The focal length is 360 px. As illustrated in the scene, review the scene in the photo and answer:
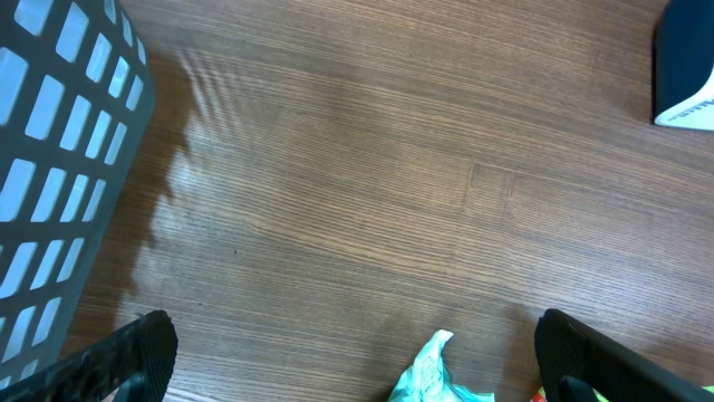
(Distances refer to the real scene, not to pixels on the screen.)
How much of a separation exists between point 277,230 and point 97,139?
0.127 meters

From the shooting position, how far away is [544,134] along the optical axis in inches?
12.21

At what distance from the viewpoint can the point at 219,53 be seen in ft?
0.931

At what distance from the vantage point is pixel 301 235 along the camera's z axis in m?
0.278

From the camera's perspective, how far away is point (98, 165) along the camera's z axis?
0.205 meters

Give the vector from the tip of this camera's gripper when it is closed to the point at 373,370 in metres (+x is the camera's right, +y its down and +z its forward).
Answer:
(0.012, 0.094, 0.180)

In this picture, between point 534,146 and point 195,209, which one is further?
point 534,146

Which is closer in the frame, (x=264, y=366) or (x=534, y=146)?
(x=264, y=366)

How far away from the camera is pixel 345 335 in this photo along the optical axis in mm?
275

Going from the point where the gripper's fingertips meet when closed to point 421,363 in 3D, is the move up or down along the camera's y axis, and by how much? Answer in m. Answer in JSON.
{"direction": "down", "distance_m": 0.078}

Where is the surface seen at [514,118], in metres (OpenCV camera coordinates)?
(0.133, -0.071, 0.308)

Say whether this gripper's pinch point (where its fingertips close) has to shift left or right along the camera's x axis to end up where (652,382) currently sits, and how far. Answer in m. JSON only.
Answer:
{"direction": "right", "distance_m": 0.049}

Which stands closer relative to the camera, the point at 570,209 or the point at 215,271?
the point at 215,271

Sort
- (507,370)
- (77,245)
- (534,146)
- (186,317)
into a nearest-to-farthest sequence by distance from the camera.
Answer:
(77,245)
(186,317)
(507,370)
(534,146)

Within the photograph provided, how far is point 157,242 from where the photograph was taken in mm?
265

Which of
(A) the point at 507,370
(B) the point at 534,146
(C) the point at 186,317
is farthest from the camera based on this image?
(B) the point at 534,146

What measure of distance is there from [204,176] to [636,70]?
1.270 feet

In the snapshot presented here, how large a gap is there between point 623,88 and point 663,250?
148 mm

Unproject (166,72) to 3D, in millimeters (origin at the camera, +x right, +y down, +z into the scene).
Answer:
(-148, -100, 278)

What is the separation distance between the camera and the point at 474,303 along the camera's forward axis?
0.289 m

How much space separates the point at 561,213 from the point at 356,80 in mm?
205

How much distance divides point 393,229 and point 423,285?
5.0 centimetres

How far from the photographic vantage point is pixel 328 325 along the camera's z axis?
0.899 feet

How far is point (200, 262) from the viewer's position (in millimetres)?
267

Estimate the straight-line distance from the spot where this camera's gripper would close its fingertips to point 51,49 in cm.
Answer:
16.3

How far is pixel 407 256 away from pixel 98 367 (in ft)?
0.770

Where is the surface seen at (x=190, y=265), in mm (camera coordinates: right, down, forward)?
(-124, 47, 266)
